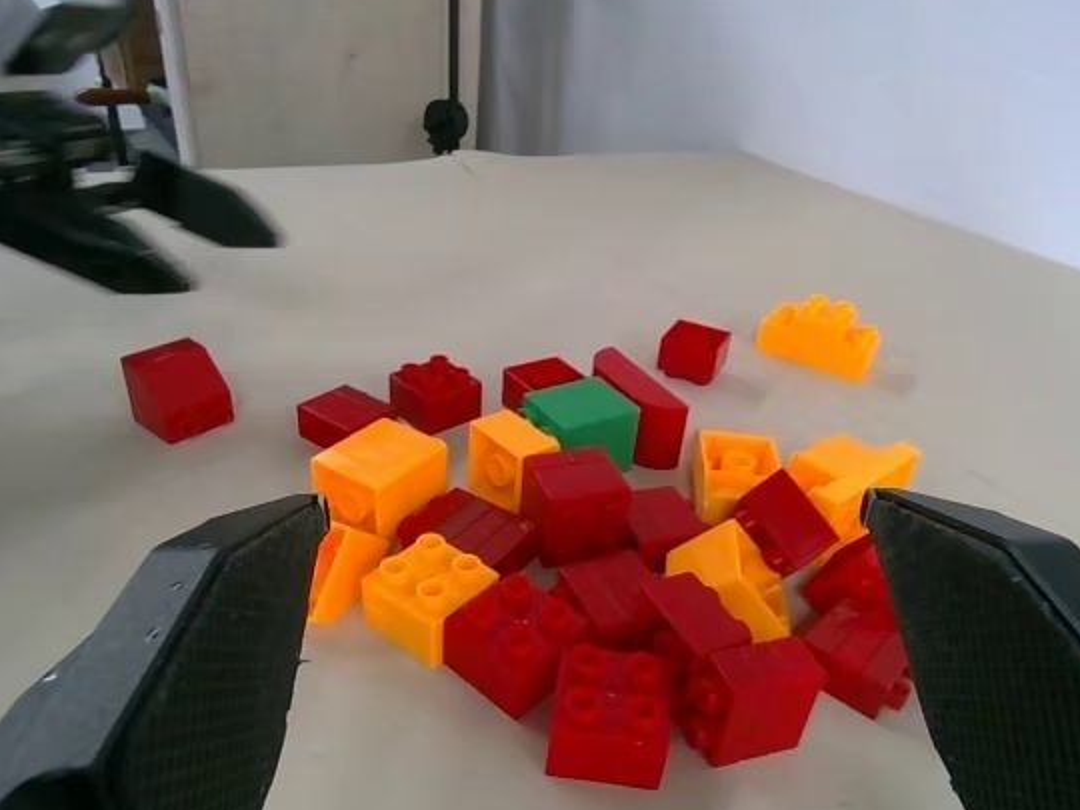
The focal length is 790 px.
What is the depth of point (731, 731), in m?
0.207
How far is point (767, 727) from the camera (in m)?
0.212
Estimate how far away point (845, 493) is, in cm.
28.3
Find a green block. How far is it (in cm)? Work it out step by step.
Pixel: (585, 411)
Endpoints: (526, 394), (637, 433)
Size in the image = √((637 − 526)² + (433 − 394)²) = 118 px
Physical size ≈ 4.8 cm
Distance = focal length × physical size ÷ size in the image = 790 × 4.8 ÷ 118 = 32.1 cm
